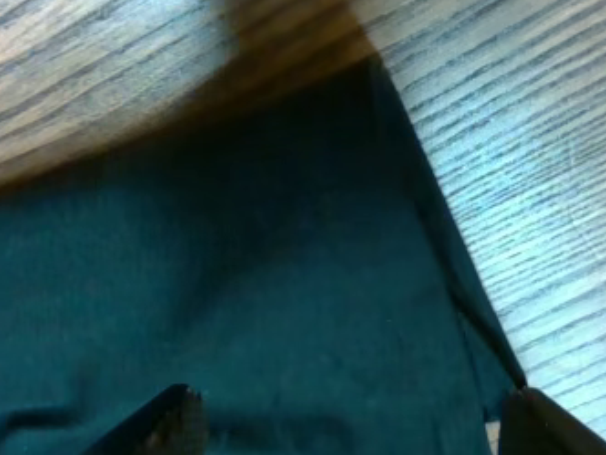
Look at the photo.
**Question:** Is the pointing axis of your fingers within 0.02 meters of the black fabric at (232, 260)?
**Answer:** no

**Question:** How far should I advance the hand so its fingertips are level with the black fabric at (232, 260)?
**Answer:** 6.9 centimeters

